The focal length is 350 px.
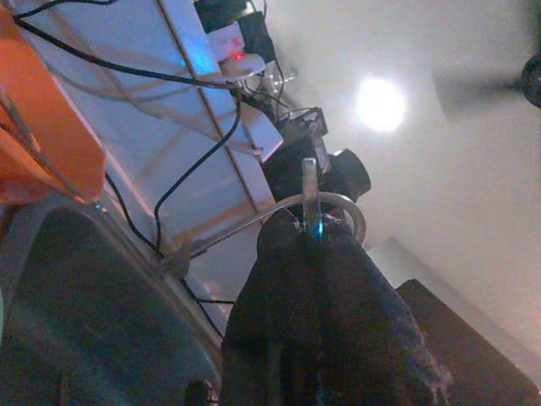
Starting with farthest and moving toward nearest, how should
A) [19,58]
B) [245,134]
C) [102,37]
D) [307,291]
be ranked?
[245,134]
[102,37]
[19,58]
[307,291]

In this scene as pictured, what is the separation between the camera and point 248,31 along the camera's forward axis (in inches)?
19.76

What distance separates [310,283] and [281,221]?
23 mm

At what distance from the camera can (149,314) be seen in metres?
0.55

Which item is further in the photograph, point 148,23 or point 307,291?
point 148,23

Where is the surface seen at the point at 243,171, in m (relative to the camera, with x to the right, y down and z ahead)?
(-0.044, -0.052, 0.569)

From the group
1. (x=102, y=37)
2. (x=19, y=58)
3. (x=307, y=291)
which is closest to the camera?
(x=307, y=291)

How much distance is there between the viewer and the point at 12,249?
251mm

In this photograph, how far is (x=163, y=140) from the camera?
0.51 meters

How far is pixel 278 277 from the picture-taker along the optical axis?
0.226 feet

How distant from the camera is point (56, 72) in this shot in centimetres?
41.9

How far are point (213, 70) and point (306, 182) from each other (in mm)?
416

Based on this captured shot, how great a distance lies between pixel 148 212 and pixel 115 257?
3.82 inches

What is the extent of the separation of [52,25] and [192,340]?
50.0cm

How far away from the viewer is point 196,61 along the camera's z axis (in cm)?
45.4

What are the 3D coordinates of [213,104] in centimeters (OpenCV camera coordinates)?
(-8.1, -14.2, 49.6)

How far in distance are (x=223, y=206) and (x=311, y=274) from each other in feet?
1.74

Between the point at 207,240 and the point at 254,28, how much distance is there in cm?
32.9

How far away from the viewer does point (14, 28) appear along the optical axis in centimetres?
30.5

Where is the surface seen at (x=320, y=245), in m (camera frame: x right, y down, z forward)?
(0.011, 0.010, 0.078)

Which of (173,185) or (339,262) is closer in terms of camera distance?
(339,262)

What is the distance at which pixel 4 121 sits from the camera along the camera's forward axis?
0.26 meters
